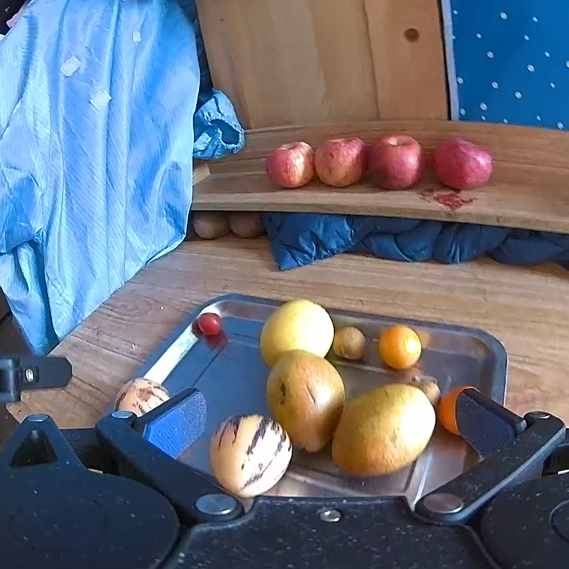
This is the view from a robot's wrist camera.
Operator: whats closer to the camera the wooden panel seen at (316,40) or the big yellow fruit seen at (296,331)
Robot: The big yellow fruit.
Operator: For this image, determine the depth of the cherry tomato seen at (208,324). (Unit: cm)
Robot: Around 36.5 cm.
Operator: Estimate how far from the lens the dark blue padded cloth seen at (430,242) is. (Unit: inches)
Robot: Around 16.4 in.
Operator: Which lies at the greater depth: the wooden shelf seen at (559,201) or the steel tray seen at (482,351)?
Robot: The wooden shelf.
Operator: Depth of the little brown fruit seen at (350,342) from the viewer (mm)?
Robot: Around 311 mm.
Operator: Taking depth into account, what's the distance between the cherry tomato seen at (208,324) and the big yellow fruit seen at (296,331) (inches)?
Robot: Around 4.7 in.
